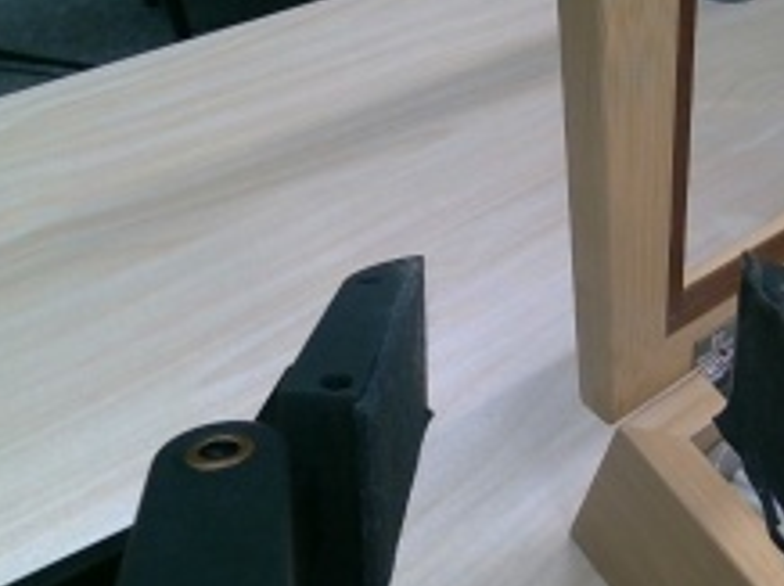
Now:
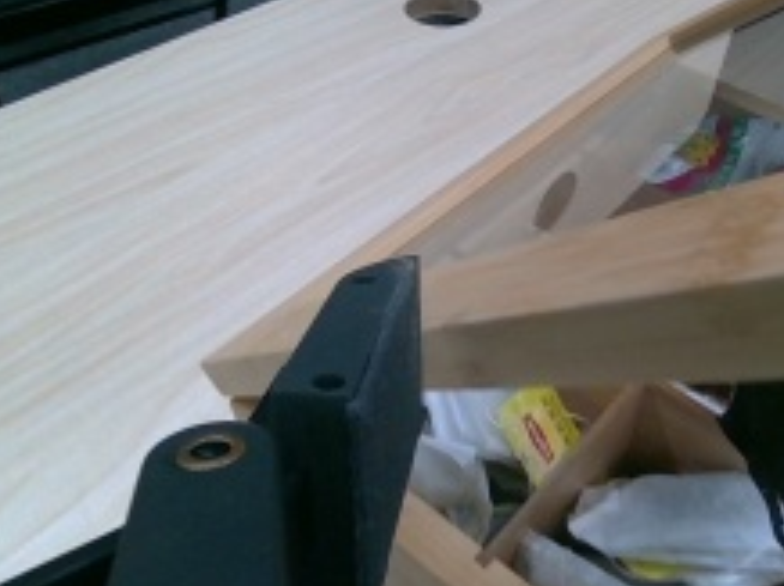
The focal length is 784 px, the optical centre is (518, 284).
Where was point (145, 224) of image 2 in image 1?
[403, 195]
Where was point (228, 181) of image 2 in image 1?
[491, 157]
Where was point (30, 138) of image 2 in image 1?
[278, 66]
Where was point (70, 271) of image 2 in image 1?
[324, 239]
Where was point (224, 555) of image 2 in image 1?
on the gripper
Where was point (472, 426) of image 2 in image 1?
out of view
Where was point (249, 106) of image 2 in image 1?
[511, 66]
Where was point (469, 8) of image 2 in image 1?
out of view
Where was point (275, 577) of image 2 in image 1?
on the gripper
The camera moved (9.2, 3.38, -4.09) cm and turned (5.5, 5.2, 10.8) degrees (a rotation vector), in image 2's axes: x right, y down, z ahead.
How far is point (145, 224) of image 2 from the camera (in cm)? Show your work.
In image 1: (403, 195)
Lens distortion: small
Without the rotation = (403, 195) rotated by (-5.5, -5.2, -10.8) degrees = (322, 299)
Parallax in x = 322 - 145 = 177 px
Pixels from centre = 322 - 518 = -196 px
Depth = (focal length × move right - pixels from centre × move ahead) / parallax = (784 × 9.2 - (-196) × (-4.09)) / 177 = (7212.8 - 801.64) / 177 = 6411.16 / 177 = 36.2 cm
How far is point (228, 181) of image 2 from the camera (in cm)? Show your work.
In image 1: (491, 157)
Lens distortion: small
Without the rotation = (491, 157) rotated by (-5.5, -5.2, -10.8) degrees = (404, 246)
Parallax in x = 404 - 228 = 176 px
Pixels from centre = 404 - 518 = -114 px
Depth = (focal length × move right - pixels from centre × move ahead) / parallax = (784 × 9.2 - (-114) × (-4.09)) / 176 = (7212.8 - 466.26) / 176 = 6746.54 / 176 = 38.3 cm
